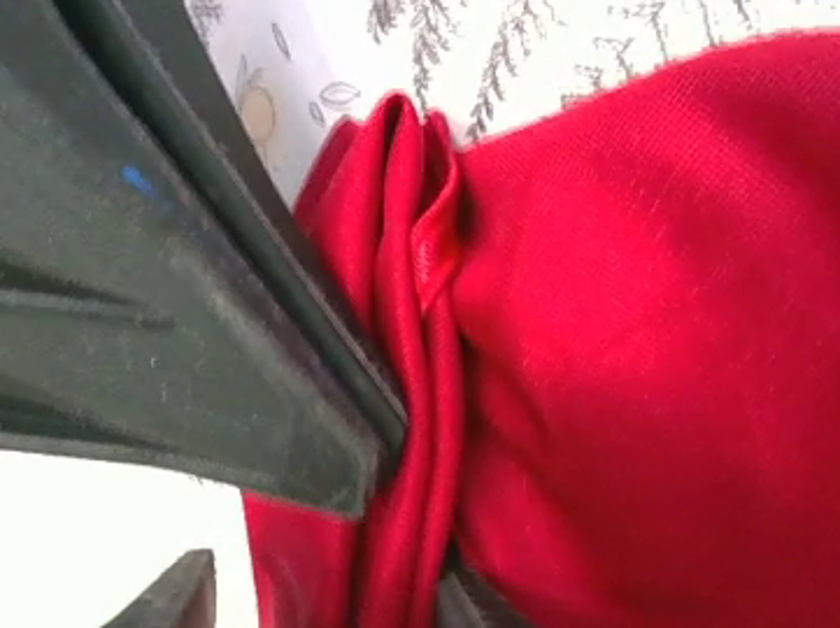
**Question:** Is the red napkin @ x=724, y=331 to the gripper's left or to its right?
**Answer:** right

